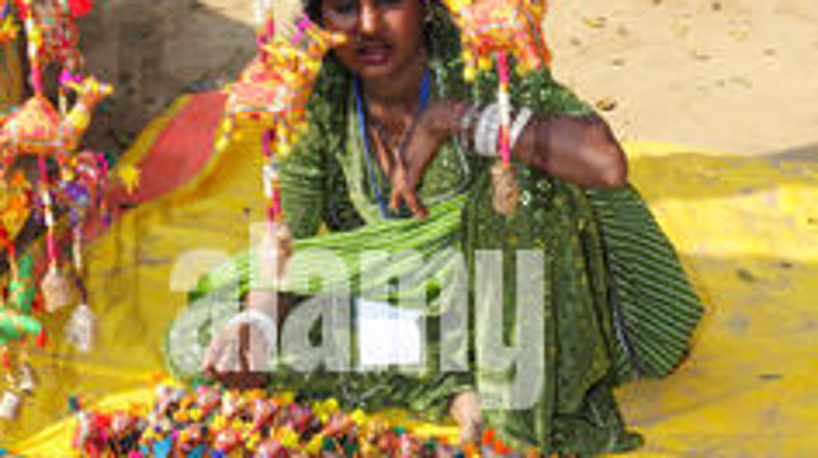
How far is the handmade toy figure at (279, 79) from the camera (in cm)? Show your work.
Opposite edges: (219, 144), (339, 36)
Real span ≈ 36.0 cm
Span in the image = sqrt((339 - 219)^2 + (144 - 36)^2) = 161 px
Focal length ≈ 1780 px
Distance = focal length * real span / span in the image = 1780 * 36.0 / 161 = 398.0 cm
